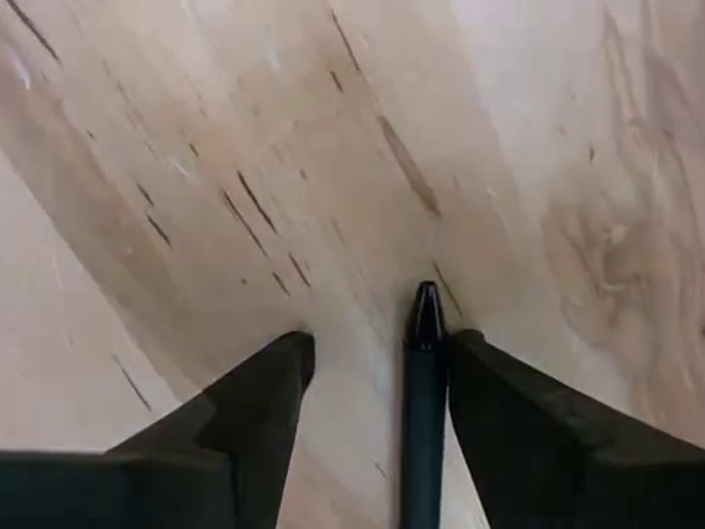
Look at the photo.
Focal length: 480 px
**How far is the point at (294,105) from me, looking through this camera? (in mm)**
About 76 mm.

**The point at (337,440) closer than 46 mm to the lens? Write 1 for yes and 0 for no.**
0

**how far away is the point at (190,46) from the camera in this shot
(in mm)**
About 71 mm.

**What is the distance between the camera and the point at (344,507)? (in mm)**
About 106 mm.

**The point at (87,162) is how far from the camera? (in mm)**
About 75 mm.

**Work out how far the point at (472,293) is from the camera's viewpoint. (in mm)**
About 92 mm.

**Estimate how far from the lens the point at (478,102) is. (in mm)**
About 80 mm.

